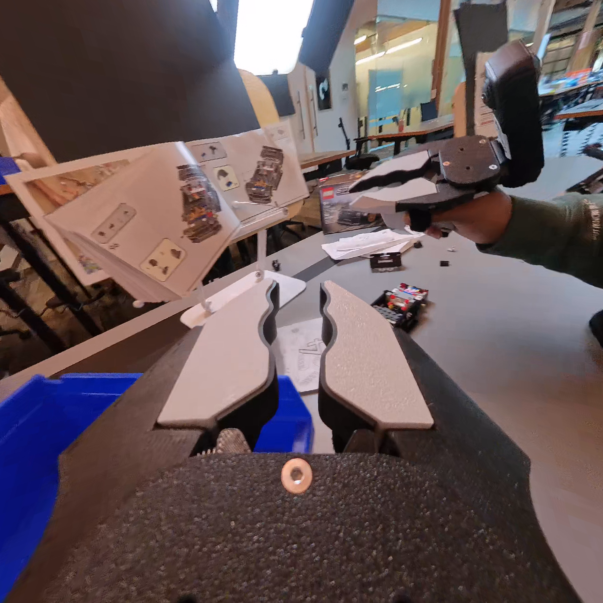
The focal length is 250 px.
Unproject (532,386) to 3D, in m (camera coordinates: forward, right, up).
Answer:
(0.284, 0.259, -0.095)

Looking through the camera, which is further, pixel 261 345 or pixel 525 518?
pixel 261 345

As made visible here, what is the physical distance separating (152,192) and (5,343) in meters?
2.639

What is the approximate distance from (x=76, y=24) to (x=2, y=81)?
104mm

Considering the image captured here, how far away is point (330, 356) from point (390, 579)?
0.164ft

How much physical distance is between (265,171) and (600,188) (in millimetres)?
953

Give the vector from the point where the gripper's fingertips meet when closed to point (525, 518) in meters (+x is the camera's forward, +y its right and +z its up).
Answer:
(-0.096, 0.043, -0.050)

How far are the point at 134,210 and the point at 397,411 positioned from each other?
1.146ft

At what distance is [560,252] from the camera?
283 millimetres

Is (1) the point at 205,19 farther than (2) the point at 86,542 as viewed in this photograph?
Yes

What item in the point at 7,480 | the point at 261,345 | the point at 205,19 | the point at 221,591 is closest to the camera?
the point at 221,591

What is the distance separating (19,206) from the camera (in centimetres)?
110.9

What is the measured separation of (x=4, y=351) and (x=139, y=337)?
89.32 inches

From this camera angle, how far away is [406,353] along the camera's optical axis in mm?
83

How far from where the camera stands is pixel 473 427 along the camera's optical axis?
0.062m

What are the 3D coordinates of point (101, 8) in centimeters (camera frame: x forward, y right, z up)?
(29.0, -22.9, 33.6)

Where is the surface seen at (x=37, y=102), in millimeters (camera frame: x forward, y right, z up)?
(262, -274, 206)

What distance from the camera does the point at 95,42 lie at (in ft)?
0.945

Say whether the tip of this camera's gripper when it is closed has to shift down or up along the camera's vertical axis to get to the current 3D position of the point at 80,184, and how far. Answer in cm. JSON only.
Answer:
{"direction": "up", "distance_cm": 12.2}

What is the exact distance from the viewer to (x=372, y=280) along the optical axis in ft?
1.685

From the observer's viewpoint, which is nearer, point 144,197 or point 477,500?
point 477,500

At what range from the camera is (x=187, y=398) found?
2.65 inches

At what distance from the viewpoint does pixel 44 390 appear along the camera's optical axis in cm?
27.5

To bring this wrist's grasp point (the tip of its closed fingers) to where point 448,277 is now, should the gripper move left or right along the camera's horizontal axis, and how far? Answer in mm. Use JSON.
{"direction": "right", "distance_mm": 281}

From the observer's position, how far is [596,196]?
27.5 cm

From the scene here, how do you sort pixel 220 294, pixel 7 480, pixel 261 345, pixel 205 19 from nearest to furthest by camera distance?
pixel 261 345
pixel 7 480
pixel 205 19
pixel 220 294

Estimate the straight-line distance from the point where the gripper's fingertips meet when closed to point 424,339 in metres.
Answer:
0.291
